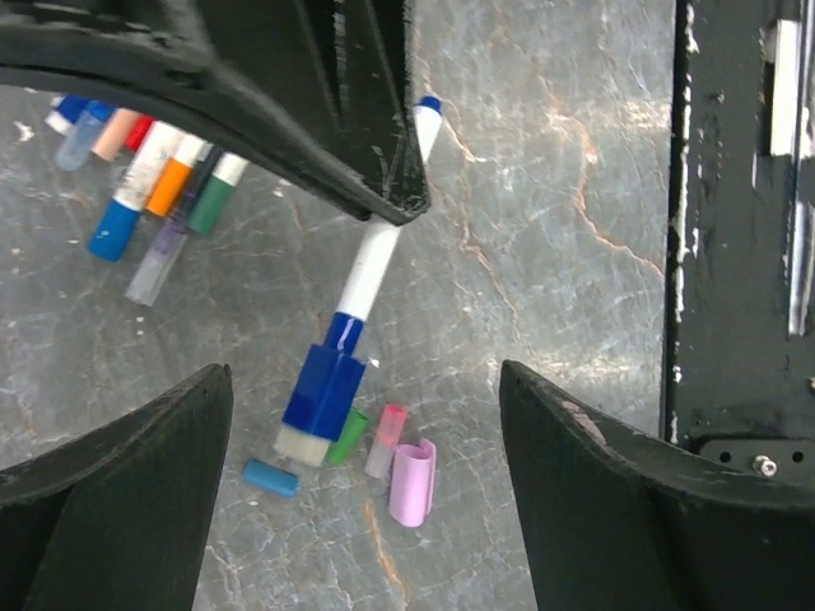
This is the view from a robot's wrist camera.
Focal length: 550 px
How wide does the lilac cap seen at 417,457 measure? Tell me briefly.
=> Around 2.2 cm, I'd say.
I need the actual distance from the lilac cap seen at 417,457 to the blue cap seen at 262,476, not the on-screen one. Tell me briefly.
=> Straight line: 8.5 cm.
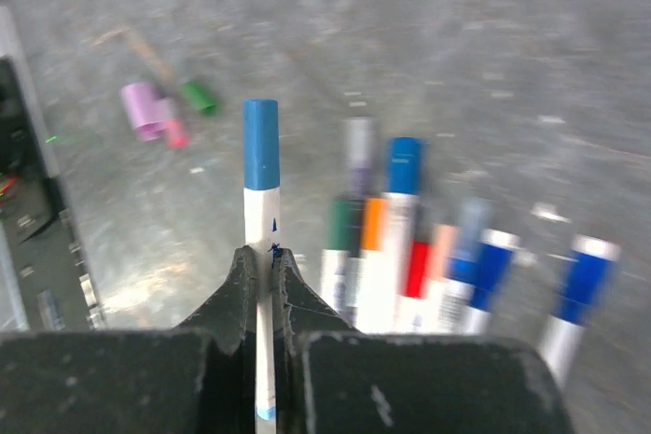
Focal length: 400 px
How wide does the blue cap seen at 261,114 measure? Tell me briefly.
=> Around 1.1 cm, I'd say.
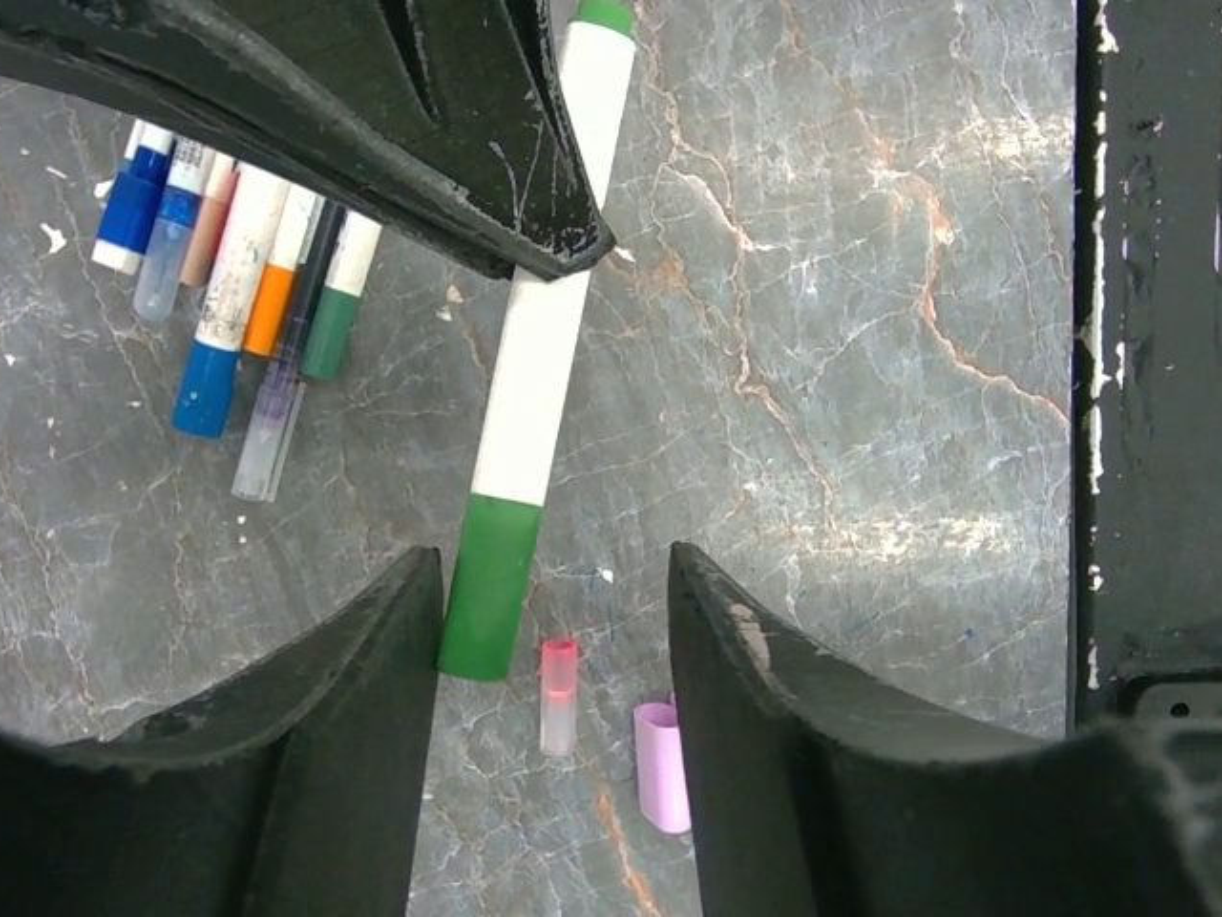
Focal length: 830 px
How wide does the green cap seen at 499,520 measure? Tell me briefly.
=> Around 1.2 cm, I'd say.
